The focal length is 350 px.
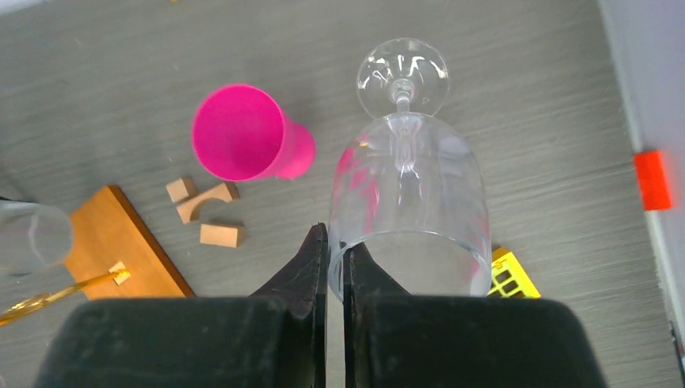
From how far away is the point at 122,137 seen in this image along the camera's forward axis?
0.488 meters

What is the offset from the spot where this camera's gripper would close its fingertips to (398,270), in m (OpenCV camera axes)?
(0.026, 0.015, -0.001)

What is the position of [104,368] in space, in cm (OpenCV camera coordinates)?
(-2.1, 1.5, 3.0)

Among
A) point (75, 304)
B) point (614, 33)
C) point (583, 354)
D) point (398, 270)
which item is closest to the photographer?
point (583, 354)

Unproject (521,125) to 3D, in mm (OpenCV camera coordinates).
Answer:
(222, -87, 435)

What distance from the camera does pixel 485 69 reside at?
0.438m

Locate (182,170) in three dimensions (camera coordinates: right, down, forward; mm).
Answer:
(-223, -34, 480)

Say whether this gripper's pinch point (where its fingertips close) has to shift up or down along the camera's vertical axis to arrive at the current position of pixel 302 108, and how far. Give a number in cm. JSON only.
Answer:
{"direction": "up", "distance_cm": 13.1}

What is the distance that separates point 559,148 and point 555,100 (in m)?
0.060

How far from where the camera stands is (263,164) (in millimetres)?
370

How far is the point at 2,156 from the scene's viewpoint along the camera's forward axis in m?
0.507

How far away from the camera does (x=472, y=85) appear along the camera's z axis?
0.440 metres

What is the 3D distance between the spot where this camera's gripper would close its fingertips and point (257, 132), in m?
0.240

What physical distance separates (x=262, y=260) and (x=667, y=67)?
1.726ft

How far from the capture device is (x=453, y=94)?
17.42 inches

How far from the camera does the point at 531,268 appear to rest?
1.434ft

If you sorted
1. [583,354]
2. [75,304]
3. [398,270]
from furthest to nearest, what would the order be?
[75,304]
[398,270]
[583,354]

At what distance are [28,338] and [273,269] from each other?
0.387m

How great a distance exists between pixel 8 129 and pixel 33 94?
0.064 meters

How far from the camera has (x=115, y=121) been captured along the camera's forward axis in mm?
489

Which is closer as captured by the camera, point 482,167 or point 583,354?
point 583,354

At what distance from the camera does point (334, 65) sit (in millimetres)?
457

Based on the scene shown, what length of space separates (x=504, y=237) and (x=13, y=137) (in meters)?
0.702

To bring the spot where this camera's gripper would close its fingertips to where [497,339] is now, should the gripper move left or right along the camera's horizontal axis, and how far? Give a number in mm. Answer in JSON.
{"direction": "right", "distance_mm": 17}

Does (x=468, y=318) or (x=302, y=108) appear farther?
(x=302, y=108)

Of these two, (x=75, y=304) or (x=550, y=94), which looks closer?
(x=550, y=94)

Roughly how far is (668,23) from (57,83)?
30.20 inches
